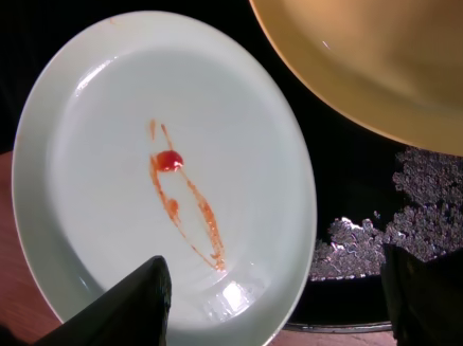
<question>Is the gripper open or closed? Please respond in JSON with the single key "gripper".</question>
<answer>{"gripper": "open"}</answer>
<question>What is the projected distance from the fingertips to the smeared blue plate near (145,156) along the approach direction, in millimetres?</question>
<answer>98 millimeters</answer>
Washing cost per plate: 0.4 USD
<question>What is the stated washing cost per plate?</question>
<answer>0.4 USD</answer>
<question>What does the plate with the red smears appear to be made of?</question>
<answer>It appears to be made of a smooth, glossy material such as ceramic or hard plastic.</answer>
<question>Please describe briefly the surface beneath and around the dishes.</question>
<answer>A glossy black surface, partly wet, with reddish-brown areas at its edges</answer>
